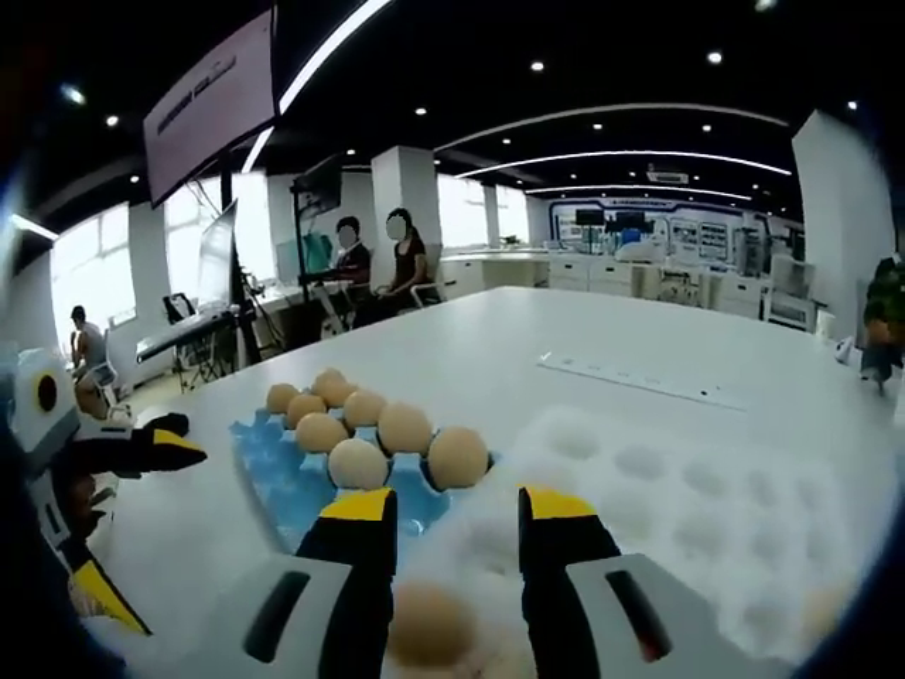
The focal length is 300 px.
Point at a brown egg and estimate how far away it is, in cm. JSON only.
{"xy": [457, 456], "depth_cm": 18.6}
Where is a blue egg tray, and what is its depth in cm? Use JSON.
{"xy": [293, 487], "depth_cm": 17.3}
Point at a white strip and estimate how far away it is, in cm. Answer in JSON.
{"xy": [588, 154], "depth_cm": 401.1}
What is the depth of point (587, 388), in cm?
33.8
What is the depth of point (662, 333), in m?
0.503
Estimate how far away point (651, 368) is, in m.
0.364
